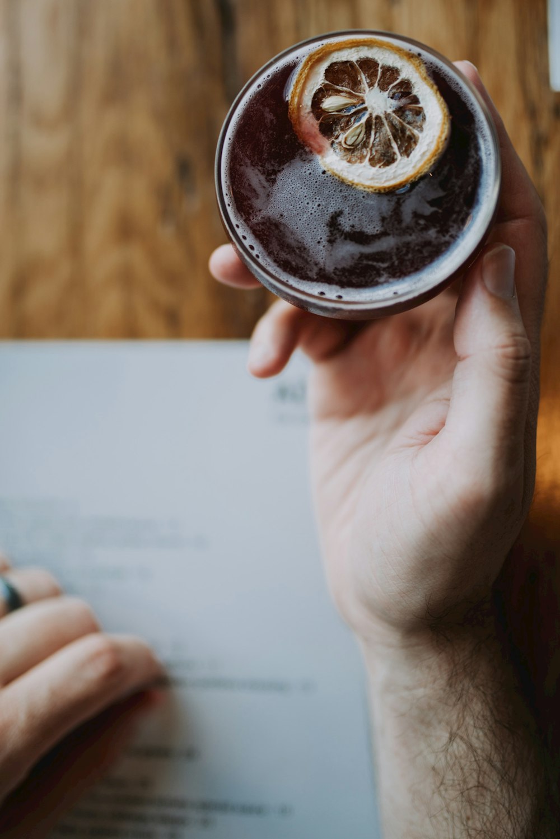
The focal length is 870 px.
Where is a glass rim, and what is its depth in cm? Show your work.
Position in the image: (363, 304)
Edges: (353, 316), (373, 29)
Apparent size = √((373 − 353)² + (316 − 29)²) = 288 px
True size ≈ 9.1 cm
Depth = focal length × true size ÷ apparent size = 870 × 9.1 ÷ 288 = 27.5 cm
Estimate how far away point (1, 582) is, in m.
0.392
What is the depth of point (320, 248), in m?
0.282
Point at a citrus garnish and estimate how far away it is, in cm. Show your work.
Position in the image: (369, 113)
Edges: (303, 61), (433, 163)
Apparent size = √((433 − 303)² + (163 − 61)²) = 165 px
True size ≈ 5.4 cm
Depth = focal length × true size ÷ apparent size = 870 × 5.4 ÷ 165 = 28.5 cm
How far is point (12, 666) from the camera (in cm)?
35.2
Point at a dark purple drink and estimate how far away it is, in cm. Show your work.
Position in the image: (342, 217)
Edges: (219, 186), (493, 214)
Apparent size = √((493 − 219)² + (214 − 186)²) = 275 px
True size ≈ 8.9 cm
Depth = focal length × true size ÷ apparent size = 870 × 8.9 ÷ 275 = 28.2 cm
